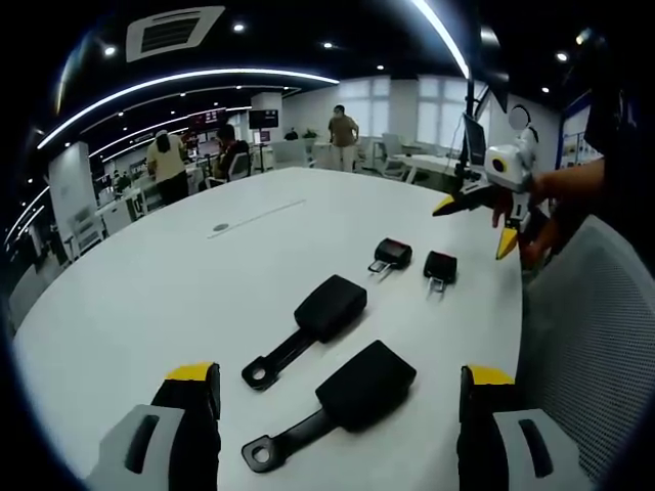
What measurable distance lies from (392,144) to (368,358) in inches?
138.87

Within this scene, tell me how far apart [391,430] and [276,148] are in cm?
284.2

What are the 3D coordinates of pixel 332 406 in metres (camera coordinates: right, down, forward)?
(-0.003, 0.112, 0.139)

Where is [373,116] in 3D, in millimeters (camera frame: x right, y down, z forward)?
(835, -3292, 4055)

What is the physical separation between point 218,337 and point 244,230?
0.919 ft

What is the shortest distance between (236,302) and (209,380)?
0.208 meters

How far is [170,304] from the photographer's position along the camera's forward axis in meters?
0.252

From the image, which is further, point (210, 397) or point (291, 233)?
point (291, 233)

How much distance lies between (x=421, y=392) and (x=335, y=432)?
87mm

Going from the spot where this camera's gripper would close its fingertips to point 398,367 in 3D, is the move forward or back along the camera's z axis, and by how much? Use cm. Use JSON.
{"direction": "forward", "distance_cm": 4.5}

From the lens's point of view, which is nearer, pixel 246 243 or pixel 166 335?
pixel 166 335

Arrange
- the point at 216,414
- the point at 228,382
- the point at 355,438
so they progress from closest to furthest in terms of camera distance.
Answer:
the point at 216,414
the point at 355,438
the point at 228,382

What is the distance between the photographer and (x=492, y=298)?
259 mm

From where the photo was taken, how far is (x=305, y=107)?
16.119 feet

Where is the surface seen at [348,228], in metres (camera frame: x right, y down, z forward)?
(0.025, -0.066, 0.436)

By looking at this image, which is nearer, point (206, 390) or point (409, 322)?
point (206, 390)

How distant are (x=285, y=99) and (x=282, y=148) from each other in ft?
14.933

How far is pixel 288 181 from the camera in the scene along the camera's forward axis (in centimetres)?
79.3

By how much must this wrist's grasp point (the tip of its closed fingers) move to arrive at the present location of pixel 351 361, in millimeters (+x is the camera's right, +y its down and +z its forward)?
(9, 26, 53)

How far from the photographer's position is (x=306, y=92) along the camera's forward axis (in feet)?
15.346

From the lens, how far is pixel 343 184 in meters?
0.726

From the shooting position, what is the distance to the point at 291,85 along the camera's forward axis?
424.5 cm

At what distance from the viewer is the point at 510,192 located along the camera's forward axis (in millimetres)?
253

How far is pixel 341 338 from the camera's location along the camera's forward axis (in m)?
0.223

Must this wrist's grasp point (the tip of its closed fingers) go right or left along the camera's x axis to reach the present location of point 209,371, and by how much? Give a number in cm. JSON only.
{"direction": "left", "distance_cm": 6.2}

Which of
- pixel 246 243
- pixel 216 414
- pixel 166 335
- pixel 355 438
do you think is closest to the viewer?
pixel 216 414

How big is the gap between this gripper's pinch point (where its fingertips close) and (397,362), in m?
0.074
